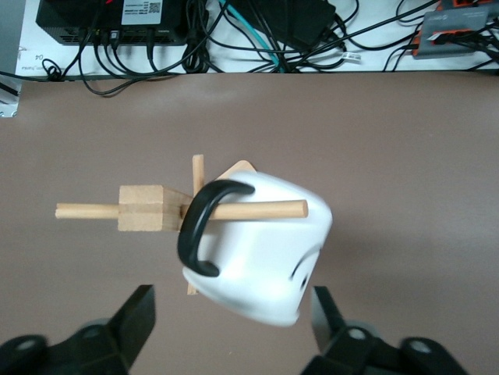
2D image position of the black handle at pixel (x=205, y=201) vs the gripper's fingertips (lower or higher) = higher
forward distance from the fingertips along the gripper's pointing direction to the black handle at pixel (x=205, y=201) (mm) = 16
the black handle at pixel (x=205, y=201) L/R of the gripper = left
